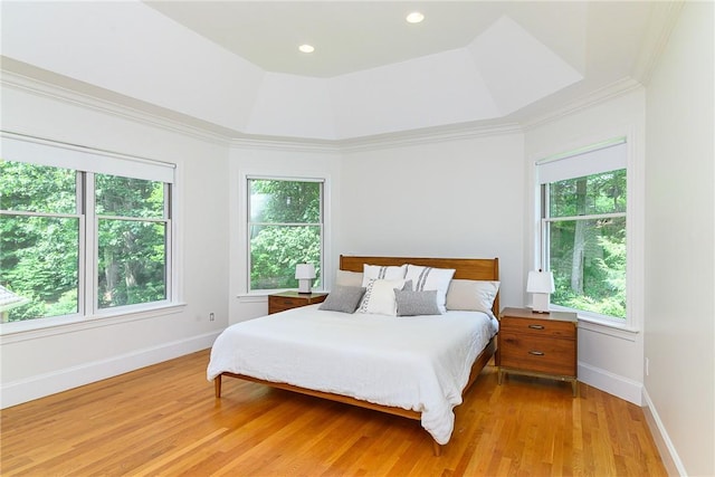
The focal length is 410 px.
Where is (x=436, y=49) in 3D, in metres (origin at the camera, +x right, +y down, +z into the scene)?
(0.76, -1.82, 3.93)

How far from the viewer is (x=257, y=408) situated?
318cm

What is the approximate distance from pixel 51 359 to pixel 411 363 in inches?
121

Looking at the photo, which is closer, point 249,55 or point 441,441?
point 441,441

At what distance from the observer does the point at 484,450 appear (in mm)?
2533

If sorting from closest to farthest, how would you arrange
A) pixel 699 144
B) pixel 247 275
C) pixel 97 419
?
pixel 699 144 → pixel 97 419 → pixel 247 275

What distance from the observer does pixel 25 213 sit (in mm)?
3355

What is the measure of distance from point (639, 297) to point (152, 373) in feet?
14.5

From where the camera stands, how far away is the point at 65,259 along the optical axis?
12.0 feet

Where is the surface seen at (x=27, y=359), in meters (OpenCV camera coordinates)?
(-2.67, 0.97, 3.29)

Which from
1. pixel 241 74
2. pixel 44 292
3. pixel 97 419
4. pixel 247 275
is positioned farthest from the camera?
pixel 247 275

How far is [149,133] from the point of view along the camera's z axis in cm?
425

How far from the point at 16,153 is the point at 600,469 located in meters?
4.64

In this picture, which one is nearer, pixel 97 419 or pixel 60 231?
pixel 97 419

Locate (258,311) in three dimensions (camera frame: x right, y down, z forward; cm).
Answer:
(-129, 95, 533)

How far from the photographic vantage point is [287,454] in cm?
251

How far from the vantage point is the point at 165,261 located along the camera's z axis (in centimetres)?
459

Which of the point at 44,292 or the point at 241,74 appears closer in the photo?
the point at 44,292

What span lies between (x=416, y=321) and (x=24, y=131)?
3.56 metres

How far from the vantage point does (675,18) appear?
226 centimetres

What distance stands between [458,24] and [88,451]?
13.5 ft

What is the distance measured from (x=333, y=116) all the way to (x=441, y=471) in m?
4.00

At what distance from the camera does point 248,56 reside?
4090mm
